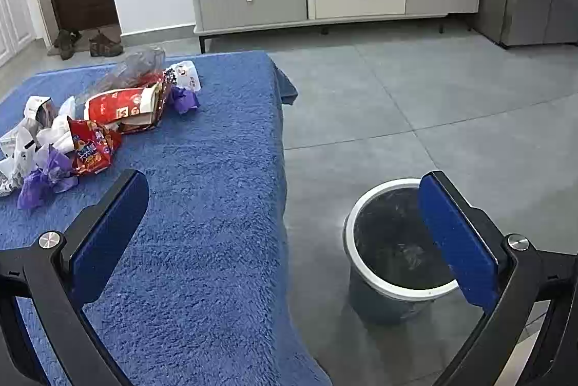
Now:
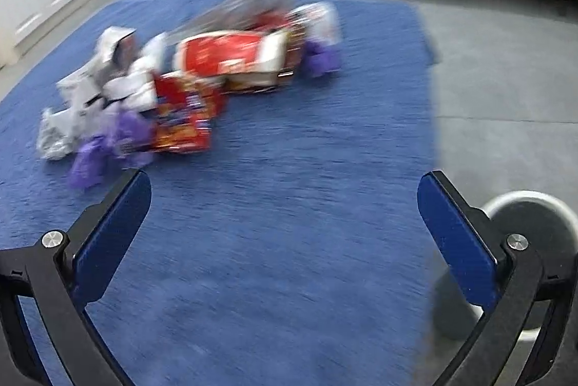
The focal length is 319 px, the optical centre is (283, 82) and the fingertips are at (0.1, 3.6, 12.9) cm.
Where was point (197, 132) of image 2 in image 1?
[103, 156]
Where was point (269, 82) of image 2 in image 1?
[150, 121]
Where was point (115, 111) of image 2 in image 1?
[47, 148]
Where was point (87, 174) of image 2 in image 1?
[31, 198]
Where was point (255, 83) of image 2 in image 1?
[140, 123]
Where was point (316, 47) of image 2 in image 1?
[181, 92]
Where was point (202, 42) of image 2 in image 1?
[100, 99]
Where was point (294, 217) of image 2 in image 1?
[173, 202]
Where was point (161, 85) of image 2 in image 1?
[76, 128]
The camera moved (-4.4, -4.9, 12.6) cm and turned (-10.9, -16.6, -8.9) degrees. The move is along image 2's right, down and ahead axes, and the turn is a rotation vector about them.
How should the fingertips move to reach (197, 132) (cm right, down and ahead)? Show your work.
Match in image 1: (103, 156)
Lens distortion: too large to triangulate
Estimated depth ≈ 26.1 cm
Right of the camera ≈ -7.3 cm
Down from the camera ≈ 4.3 cm
Offset = (right, down, depth) - fingertips = (-7.3, 4.3, 26.1) - (0.1, 3.6, 12.9) = (-7.4, 0.7, 13.2) cm
Between the fingers? no
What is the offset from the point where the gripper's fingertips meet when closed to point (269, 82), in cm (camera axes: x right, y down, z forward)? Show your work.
Match in image 1: (150, 121)
Lens distortion: small
With the camera's turn undone = (150, 121) rotated by (10.9, 16.6, 8.9) degrees = (250, 47)
Parallax in y = 47 - 82 = -35 px
Pixels from centre = 47 - 82 = -35 px
Depth = (focal length · move down - pixels from centre · move ahead) / parallax = (319 · (-4.9) - (-35) · 12.6) / (-35) = (-1563.1 - (-441)) / (-35) = -1122.1 / (-35) = 32.1 cm
Right of the camera = (x - centre x) · depth / focal length = (269 - 283) · 32.1 / 319 = -1.4 cm
Down from the camera = (y - centre y) · depth / focal length = (82 - 82) · 32.1 / 319 = 0.0 cm
Offset = (right, down, depth) - fingertips = (-1.4, 0.0, 32.1) - (0.1, 3.6, 12.9) = (-1.5, -3.6, 19.2) cm
Between the fingers? no
